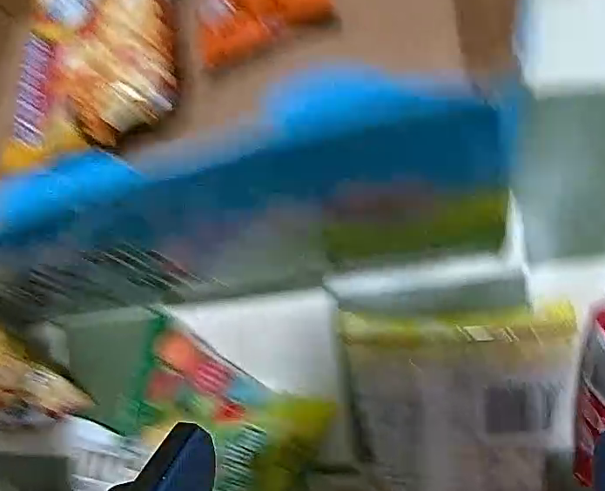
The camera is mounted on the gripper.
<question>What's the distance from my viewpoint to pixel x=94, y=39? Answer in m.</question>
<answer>roughly 0.264 meters</answer>
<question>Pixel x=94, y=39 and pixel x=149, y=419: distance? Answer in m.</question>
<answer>roughly 0.198 meters</answer>
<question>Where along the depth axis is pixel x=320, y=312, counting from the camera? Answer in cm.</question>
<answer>roughly 22.0 centimeters</answer>
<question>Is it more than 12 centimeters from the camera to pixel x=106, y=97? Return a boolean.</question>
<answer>true</answer>
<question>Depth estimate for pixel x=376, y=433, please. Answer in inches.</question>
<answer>roughly 8.1 inches</answer>
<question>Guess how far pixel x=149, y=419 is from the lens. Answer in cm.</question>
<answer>roughly 24.4 centimeters</answer>
